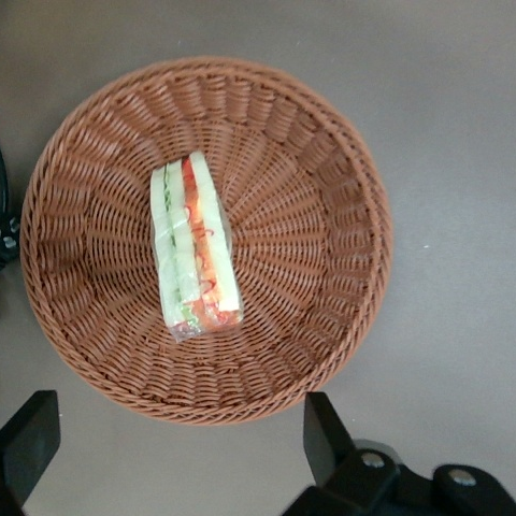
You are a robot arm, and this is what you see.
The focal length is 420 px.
Question: Getting the basket at x=320, y=312 to the sandwich means moving it which way on screen, right or left?
Answer: left

Question: After the gripper moves 0.3 m in its pointing direction, are the fingertips beyond the point level with the basket at x=320, y=312? Write 1 for yes and 0 for no.
Answer: 1

Question: Does pushing the gripper 0.2 m ahead make its fingertips undershoot the sandwich? Write 1 for yes and 0 for no.
Answer: 0

